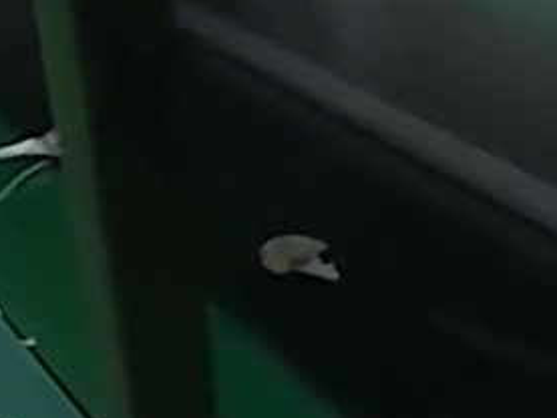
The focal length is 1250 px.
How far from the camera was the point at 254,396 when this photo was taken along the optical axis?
0.767 metres

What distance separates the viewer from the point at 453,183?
1.200 m

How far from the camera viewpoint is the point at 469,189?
119.0cm

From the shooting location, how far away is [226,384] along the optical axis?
2.490 ft

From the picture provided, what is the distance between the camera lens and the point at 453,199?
120.3cm

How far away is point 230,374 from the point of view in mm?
763

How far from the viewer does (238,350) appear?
769 mm

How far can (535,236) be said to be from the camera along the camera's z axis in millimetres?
1154

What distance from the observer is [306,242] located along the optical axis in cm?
96.8
